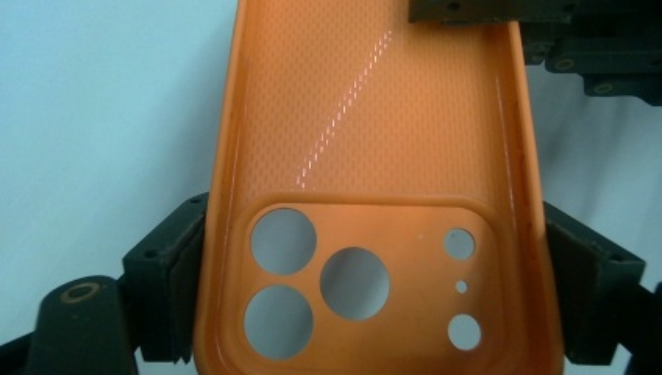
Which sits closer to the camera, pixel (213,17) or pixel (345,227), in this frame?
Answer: pixel (345,227)
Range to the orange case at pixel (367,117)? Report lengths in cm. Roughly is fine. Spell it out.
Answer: nine centimetres
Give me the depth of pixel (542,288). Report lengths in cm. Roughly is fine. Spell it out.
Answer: seven centimetres
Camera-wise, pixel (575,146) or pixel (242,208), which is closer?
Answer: pixel (242,208)
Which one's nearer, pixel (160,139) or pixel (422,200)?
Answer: pixel (422,200)
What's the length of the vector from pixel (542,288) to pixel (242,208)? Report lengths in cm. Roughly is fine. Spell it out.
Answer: seven centimetres
